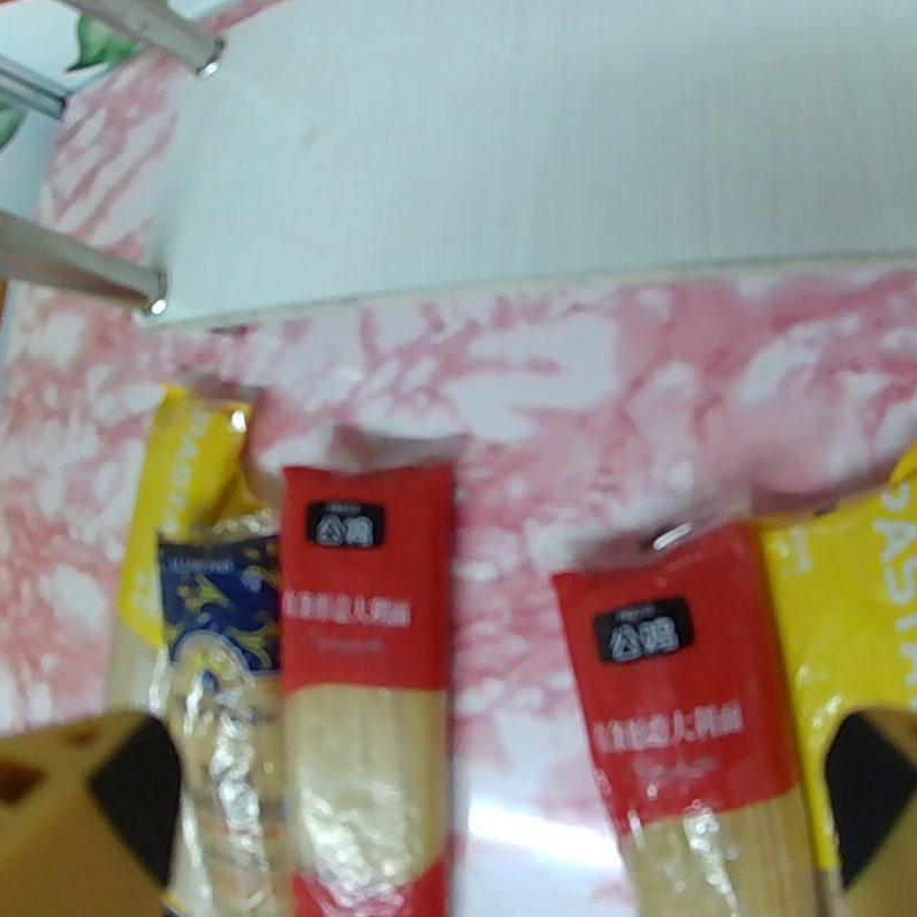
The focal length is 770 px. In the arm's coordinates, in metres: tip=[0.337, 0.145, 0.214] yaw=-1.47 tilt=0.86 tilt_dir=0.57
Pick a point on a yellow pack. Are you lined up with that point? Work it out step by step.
Yellow pack: at (880, 602)
Where the gripper would land if lowered vertically: (755, 659)
Error right in the picture ≈ 0.046 m
Error up in the picture ≈ 0.016 m
Picture right, in the arm's axes = (cos(yaw), sin(yaw)) = (cos(-1.47), sin(-1.47)) = (0.101, -0.995)
Picture up, in the arm's axes = (-sin(yaw), cos(yaw)) = (0.995, 0.101)
Move = error right * picture right + error up * picture up = 0.046 * (0.101, -0.995) + 0.016 * (0.995, 0.101) = (0.021, -0.044) m
Goal = tip + move = (0.337, 0.145) + (0.021, -0.044) = (0.358, 0.101) m
Length of the move = sqrt(0.021^2 + (-0.044)^2) = 0.049 m
Lined up (within 0.02 m)? 0.049 >= 0.02, so no
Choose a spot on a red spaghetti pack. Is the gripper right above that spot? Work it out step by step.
Red spaghetti pack: at (364, 534)
Where the gripper would land if lowered vertically: (755, 659)
Error right in the picture ≈ -0.167 m
Error up in the picture ≈ 0.055 m
Picture right, in the arm's axes = (cos(yaw), sin(yaw)) = (cos(-1.47), sin(-1.47)) = (0.101, -0.995)
Picture up, in the arm's axes = (-sin(yaw), cos(yaw)) = (0.995, 0.101)
Move = error right * picture right + error up * picture up = -0.167 * (0.101, -0.995) + 0.055 * (0.995, 0.101) = (0.038, 0.172) m
Goal = tip + move = (0.337, 0.145) + (0.038, 0.172) = (0.375, 0.317) m
Length of the move = sqrt(0.038^2 + 0.172^2) = 0.176 m
Lined up (within 0.02 m)? 0.176 >= 0.02, so no
